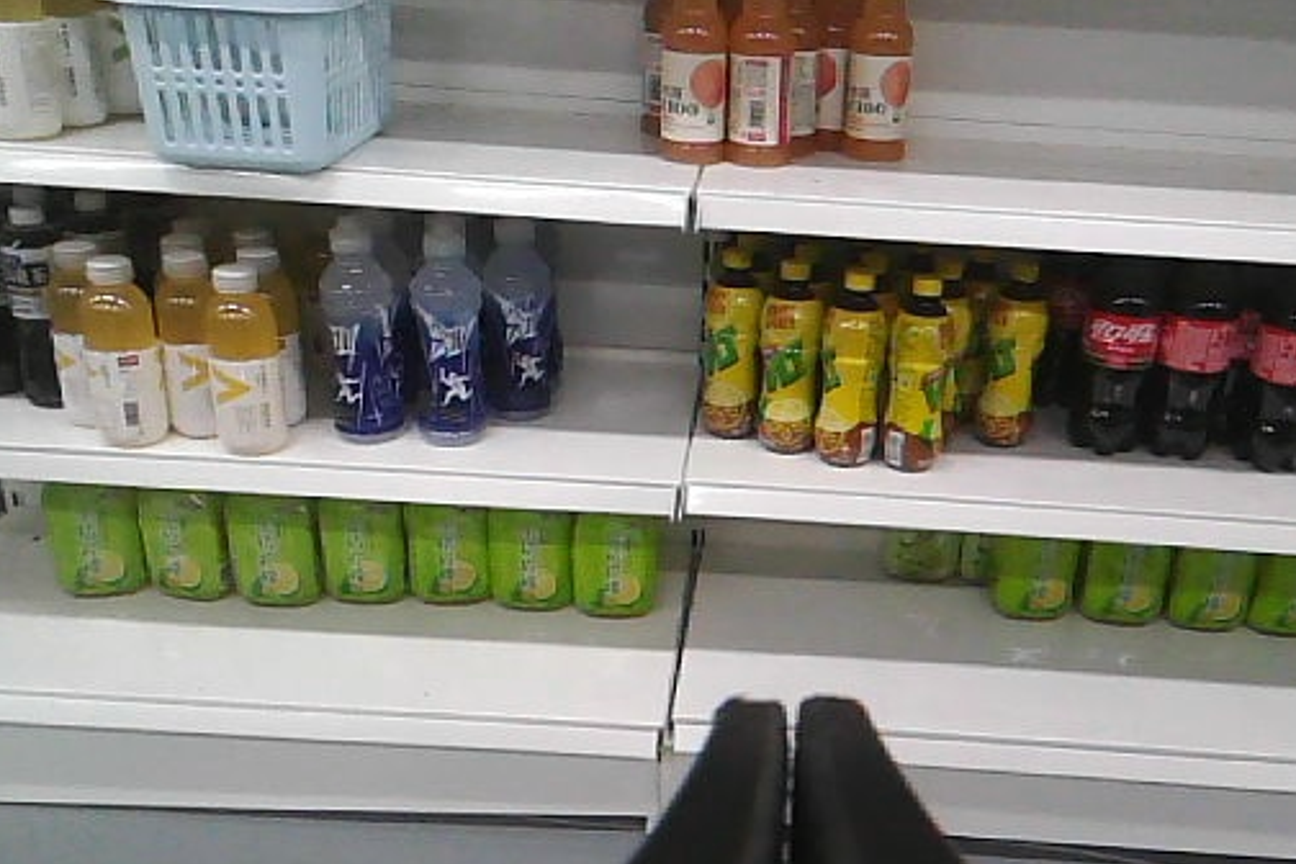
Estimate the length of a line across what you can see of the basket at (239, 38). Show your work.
Physical size ≈ 23.7 cm
Endpoints: (126, 32), (388, 48)
Size in pixels = √((388 − 126)² + (48 − 32)²) = 262 px
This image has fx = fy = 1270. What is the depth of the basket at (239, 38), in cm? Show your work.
Depth = focal length × physical size / size in pixels = 1270 × 23.7 / 262 = 114.9 cm
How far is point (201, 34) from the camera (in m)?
1.05
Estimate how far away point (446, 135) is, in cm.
129.0
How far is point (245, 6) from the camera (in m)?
1.02
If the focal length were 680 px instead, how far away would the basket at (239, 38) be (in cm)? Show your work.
Depth = focal length × physical size / size in pixels = 680 × 23.7 / 262 = 61.5 cm
